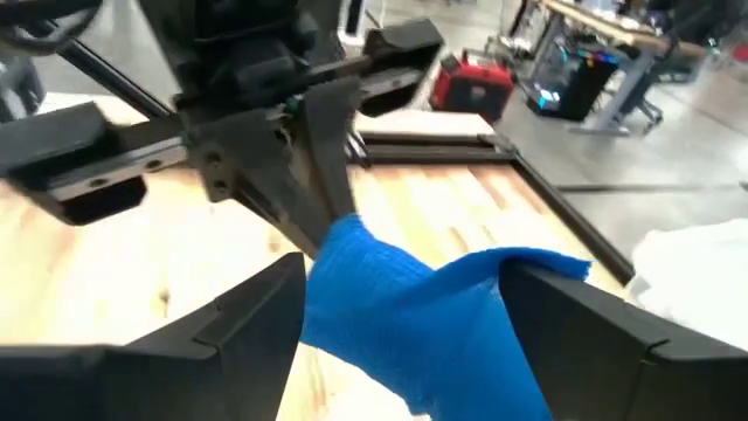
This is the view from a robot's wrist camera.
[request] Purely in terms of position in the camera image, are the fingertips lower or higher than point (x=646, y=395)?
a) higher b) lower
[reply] a)
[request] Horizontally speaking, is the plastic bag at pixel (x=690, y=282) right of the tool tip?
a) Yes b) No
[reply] a)
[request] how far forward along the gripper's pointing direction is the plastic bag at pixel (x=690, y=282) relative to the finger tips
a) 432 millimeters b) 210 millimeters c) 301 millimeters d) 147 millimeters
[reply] d)
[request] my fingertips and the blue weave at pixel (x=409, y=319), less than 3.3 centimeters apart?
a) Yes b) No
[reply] a)
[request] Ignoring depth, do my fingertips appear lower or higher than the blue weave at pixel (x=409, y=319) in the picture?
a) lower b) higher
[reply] b)
